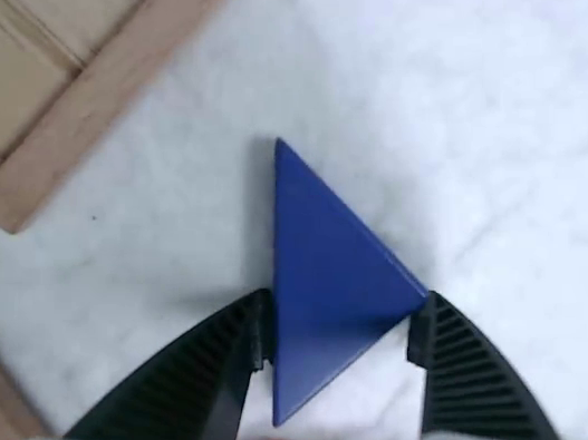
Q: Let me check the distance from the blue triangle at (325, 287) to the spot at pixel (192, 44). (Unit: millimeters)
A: 59
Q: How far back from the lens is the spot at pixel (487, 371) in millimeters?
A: 93
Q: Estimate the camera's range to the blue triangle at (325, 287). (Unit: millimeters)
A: 112
